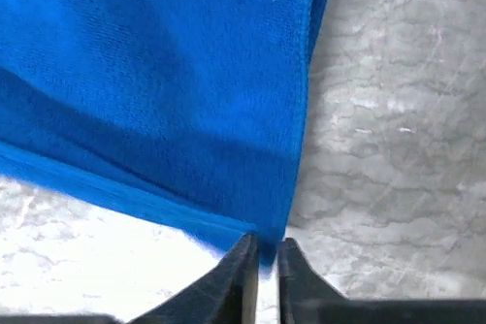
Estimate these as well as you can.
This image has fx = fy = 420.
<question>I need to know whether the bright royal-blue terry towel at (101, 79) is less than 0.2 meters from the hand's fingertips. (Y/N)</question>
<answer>Y</answer>
